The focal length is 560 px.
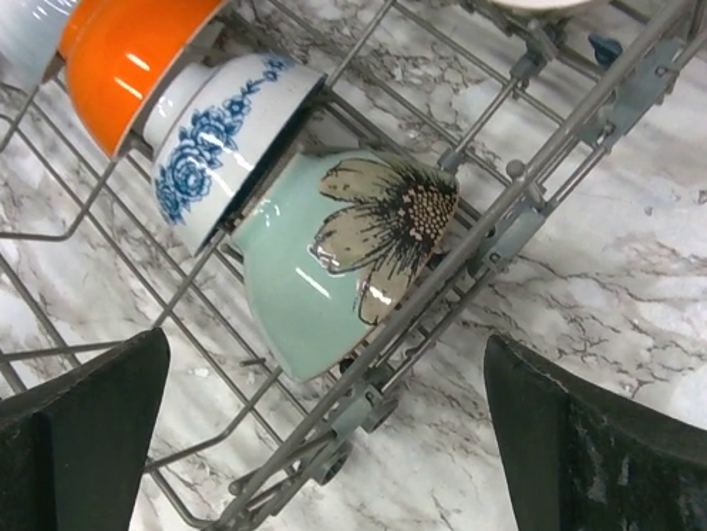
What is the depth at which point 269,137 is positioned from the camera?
0.792ft

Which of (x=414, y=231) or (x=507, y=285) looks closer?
(x=414, y=231)

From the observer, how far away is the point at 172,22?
277 millimetres

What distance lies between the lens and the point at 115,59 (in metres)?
0.28

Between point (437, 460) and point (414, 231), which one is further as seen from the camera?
point (437, 460)

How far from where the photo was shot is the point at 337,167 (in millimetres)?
234

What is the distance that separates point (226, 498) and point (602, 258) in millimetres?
292

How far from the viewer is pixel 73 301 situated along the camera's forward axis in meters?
0.45

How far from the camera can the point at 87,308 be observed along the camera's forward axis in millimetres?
447

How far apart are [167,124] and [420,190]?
0.12m

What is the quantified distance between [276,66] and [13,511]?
8.81 inches

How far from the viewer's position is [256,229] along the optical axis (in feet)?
0.76

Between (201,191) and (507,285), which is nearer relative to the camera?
(201,191)

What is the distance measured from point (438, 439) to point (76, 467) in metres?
0.26

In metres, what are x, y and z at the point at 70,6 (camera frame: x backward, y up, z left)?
(-0.292, 0.137, 0.150)

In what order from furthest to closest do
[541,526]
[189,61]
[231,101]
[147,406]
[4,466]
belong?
[189,61] → [231,101] → [147,406] → [541,526] → [4,466]

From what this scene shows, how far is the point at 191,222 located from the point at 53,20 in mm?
145

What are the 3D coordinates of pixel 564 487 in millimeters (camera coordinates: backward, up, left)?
(-94, -38, -36)

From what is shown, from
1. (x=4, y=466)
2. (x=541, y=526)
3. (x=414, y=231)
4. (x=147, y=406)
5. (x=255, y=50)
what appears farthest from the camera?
(x=255, y=50)

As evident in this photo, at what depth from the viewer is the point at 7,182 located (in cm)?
49.3

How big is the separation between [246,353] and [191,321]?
5.4 cm

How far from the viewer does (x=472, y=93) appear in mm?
334

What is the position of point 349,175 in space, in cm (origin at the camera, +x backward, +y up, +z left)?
(-22.8, 3.6, 0.2)
